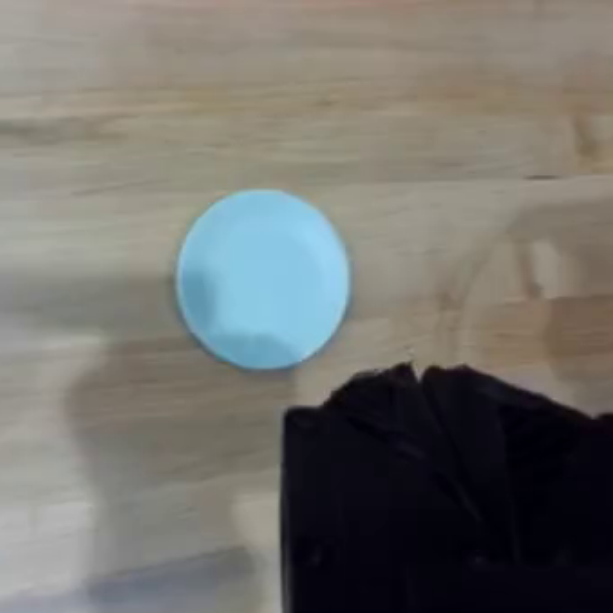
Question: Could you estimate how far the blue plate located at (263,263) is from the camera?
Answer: Around 42.7 centimeters.

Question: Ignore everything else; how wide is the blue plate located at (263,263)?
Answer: The blue plate located at (263,263): about 11.5 centimeters.

